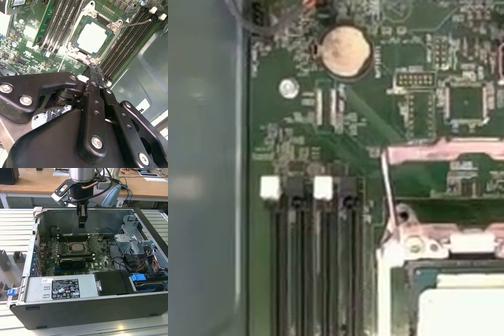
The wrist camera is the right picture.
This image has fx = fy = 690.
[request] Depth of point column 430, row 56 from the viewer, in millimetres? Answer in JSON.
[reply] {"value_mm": 276}
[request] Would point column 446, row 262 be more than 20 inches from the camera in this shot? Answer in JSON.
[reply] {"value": false}
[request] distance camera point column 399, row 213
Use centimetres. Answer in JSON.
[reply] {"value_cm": 27.8}
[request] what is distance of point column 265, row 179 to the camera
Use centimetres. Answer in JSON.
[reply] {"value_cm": 27.0}
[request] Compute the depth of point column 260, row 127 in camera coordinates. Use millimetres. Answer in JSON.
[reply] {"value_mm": 288}
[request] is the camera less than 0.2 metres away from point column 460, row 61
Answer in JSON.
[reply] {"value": false}
